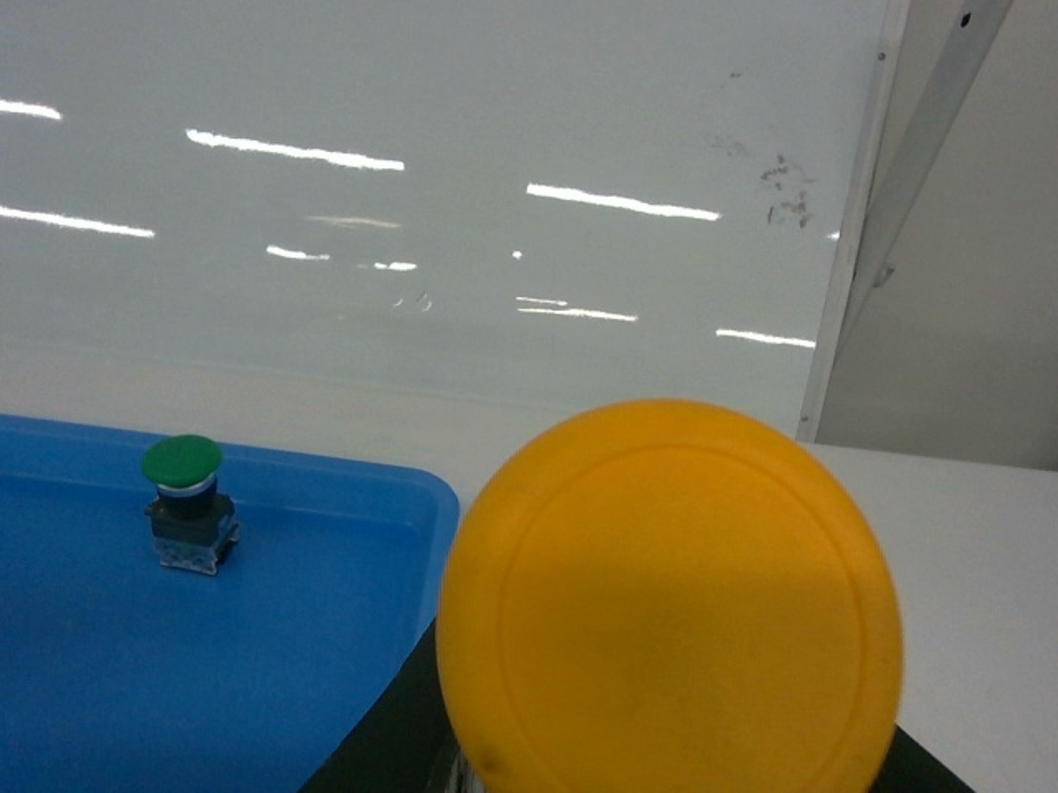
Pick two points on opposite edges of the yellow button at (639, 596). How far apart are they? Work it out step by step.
Real size ≈ 4.5 cm
Edge pixels: (442, 596), (896, 596)
Size in the image = 896 − 442 = 454 px
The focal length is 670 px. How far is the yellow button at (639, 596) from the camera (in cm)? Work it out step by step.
Distance from the camera = focal length × real size ÷ size in the image = 670 × 4.5 ÷ 454 = 6.6 cm
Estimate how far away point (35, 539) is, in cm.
37.8
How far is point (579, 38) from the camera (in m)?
0.531
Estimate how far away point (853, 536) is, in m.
0.066
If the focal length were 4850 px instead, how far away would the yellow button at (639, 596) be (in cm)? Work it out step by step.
Distance from the camera = focal length × real size ÷ size in the image = 4850 × 4.5 ÷ 454 = 48.1 cm
